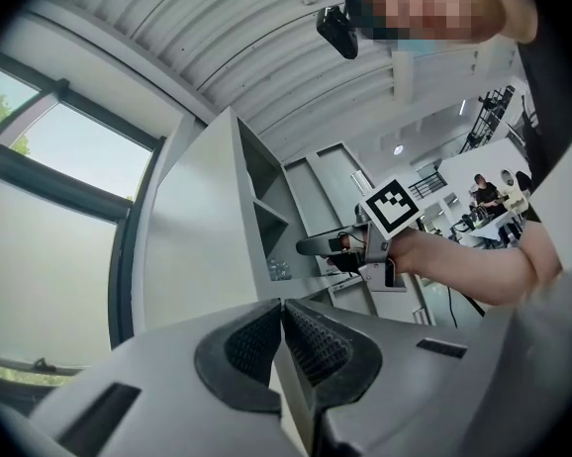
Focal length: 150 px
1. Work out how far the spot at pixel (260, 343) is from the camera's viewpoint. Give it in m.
Approx. 0.079 meters.
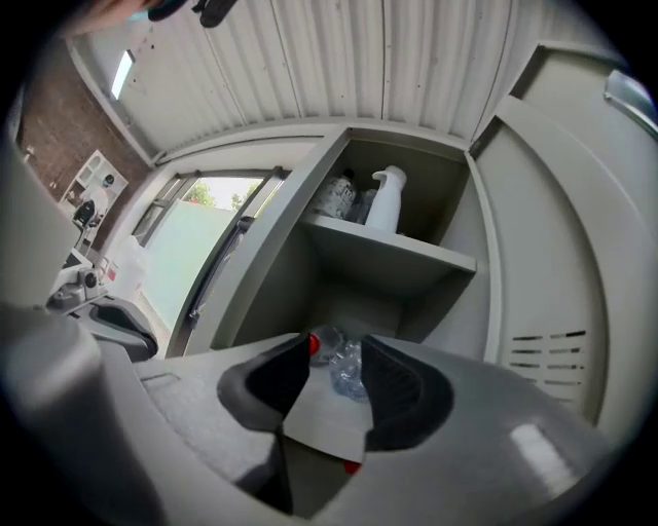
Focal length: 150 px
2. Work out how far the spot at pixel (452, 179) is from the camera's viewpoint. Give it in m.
Approx. 0.263 meters.
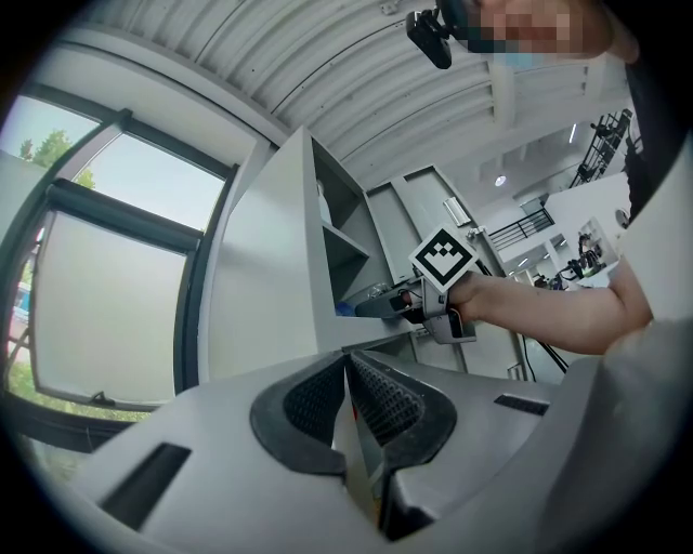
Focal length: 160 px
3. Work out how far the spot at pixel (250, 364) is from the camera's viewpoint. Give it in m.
Approx. 0.171 meters.
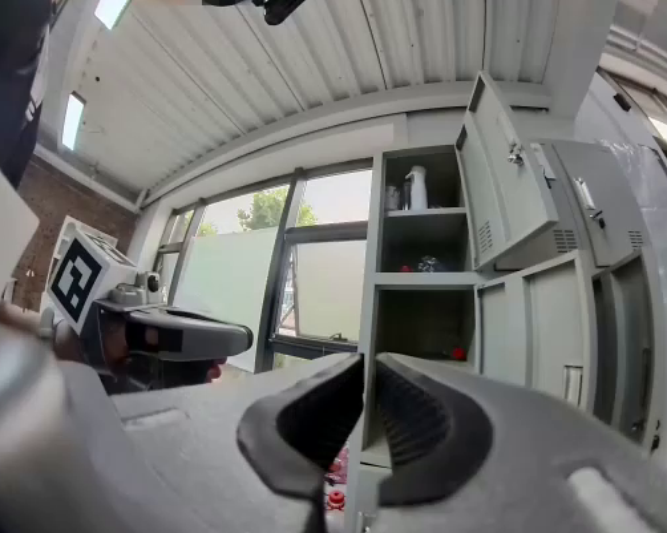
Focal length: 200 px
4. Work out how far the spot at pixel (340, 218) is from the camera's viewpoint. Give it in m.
Approx. 1.606 meters.
